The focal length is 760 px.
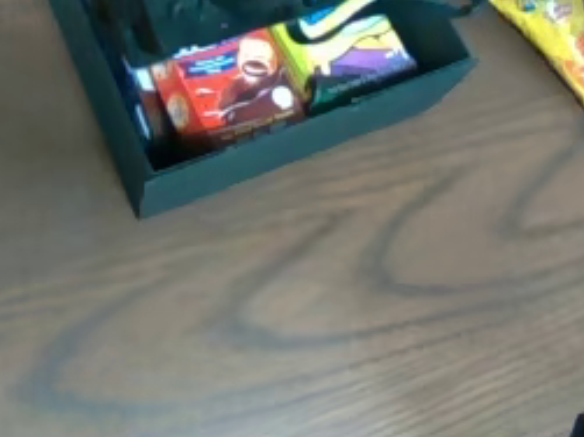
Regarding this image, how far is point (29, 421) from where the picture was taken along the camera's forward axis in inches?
15.83

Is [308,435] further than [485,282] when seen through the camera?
No

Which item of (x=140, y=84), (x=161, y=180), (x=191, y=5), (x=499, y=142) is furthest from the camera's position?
(x=499, y=142)

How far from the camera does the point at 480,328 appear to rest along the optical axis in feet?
1.559

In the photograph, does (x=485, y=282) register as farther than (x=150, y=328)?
Yes

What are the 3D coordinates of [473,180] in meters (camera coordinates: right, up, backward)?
(0.114, 0.025, -0.499)

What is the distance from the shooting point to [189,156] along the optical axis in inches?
16.97

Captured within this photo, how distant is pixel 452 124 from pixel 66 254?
0.260 meters

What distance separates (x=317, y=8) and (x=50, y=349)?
9.75 inches

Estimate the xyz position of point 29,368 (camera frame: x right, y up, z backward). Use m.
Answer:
(-0.146, -0.083, -0.409)

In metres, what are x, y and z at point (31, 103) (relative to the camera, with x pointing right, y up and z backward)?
(-0.160, 0.070, -0.445)

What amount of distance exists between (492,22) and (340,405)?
0.281 metres

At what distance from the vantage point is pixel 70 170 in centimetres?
44.1

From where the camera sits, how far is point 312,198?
1.545 feet

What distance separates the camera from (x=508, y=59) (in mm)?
528

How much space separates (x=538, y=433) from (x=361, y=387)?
10.9 cm

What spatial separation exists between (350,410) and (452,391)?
0.063 m

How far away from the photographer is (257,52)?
17.11 inches

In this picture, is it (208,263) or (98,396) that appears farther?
(208,263)

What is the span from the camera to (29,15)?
1.503 feet

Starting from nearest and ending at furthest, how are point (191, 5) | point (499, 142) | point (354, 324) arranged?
1. point (191, 5)
2. point (354, 324)
3. point (499, 142)

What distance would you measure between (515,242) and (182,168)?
23.1 cm

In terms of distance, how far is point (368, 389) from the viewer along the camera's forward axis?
17.72 inches
